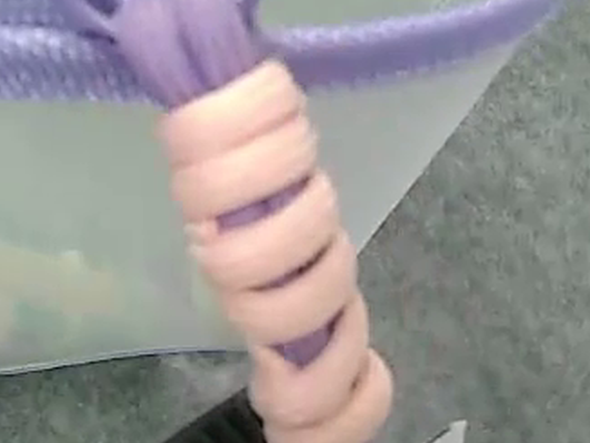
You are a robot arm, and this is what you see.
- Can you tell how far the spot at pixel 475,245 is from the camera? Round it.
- 0.36 m
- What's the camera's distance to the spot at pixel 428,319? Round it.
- 0.34 m
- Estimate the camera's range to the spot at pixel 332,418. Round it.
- 0.09 m
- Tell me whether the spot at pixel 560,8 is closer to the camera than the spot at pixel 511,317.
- no
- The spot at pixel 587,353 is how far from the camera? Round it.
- 0.36 m
